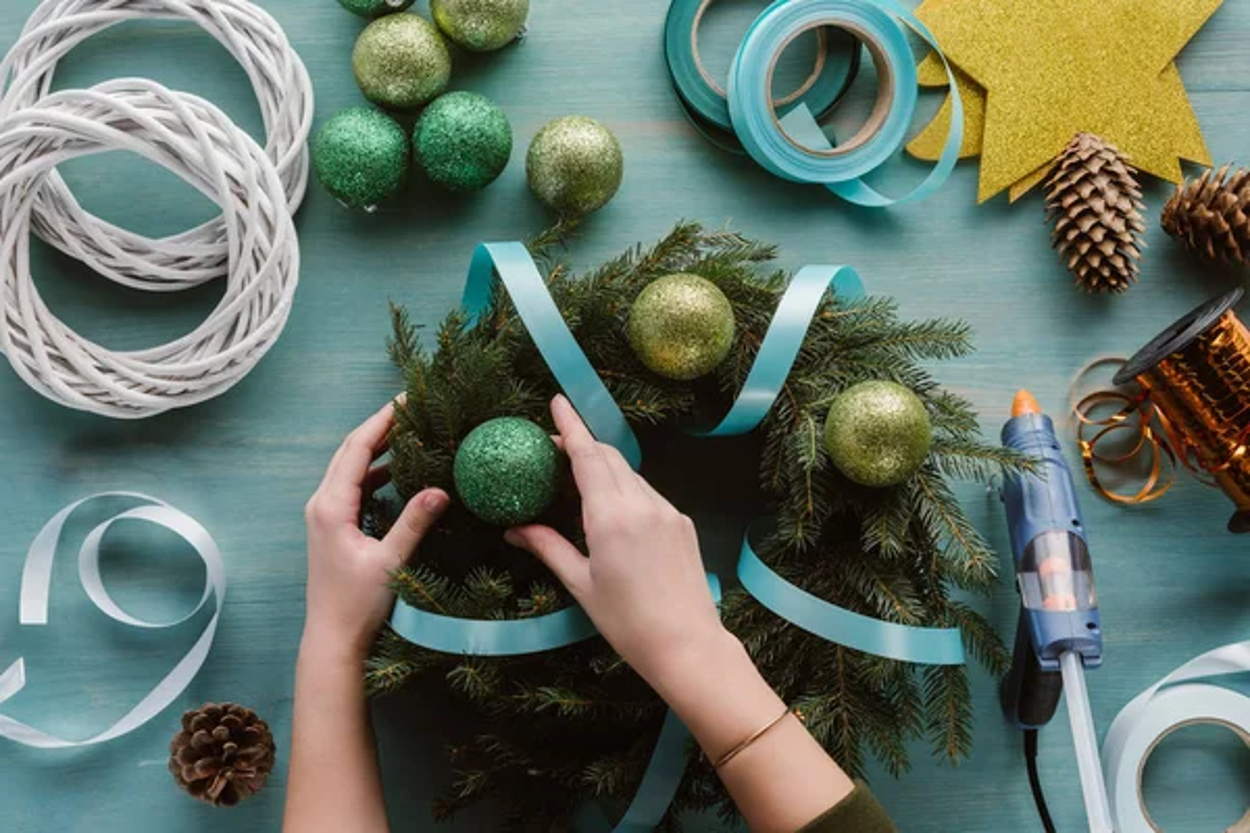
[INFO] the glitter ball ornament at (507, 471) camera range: 880 millimetres
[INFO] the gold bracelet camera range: 867 millimetres
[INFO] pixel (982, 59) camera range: 1077 millimetres
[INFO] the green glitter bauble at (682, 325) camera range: 903 millimetres
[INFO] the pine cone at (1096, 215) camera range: 1061 millimetres
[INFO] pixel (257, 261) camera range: 1015 millimetres
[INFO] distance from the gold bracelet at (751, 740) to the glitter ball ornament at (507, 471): 195 millimetres
